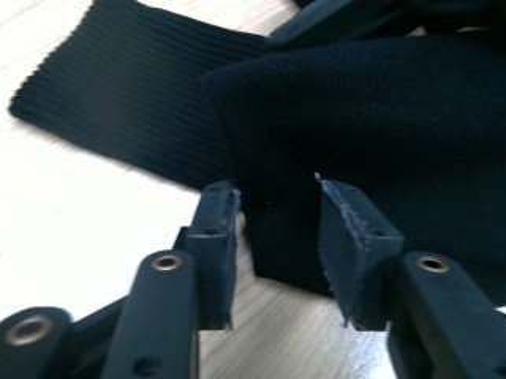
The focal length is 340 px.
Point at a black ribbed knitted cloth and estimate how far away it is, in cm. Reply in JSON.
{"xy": [418, 117], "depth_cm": 9.9}
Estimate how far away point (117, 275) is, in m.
0.106
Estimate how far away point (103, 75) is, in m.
0.141
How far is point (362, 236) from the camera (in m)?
0.070
